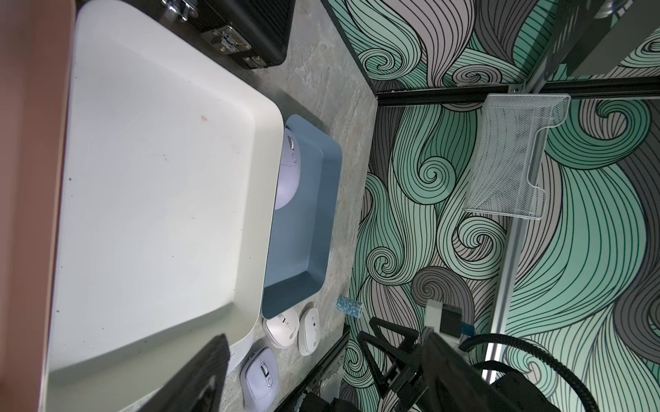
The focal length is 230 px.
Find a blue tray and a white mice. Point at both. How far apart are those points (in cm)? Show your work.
Blue tray: at (301, 232), depth ≈ 43.6 cm
White mice: at (289, 159), depth ≈ 32.7 cm
Difference in the image plane ≈ 10.7 cm
Depth difference = 43.6 - 32.7 = 10.9 cm
Total distance = √(difference in the image plane² + depth difference²) = √(10.7² + 10.9²) = 15.3 cm
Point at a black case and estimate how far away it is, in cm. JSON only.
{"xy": [260, 19], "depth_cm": 20.7}
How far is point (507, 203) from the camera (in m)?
0.57
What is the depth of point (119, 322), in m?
0.20
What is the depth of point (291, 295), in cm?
39.8
